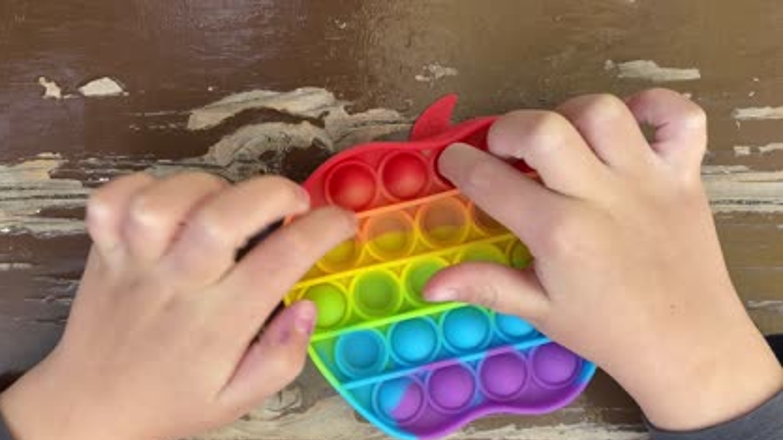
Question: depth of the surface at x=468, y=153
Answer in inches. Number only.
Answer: 22.7

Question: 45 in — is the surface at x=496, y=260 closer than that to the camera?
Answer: yes

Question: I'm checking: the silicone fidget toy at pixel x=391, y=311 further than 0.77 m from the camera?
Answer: no

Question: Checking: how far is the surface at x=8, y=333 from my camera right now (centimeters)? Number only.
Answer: 62.1

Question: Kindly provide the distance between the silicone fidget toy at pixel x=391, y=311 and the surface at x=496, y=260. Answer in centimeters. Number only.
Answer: 4.6

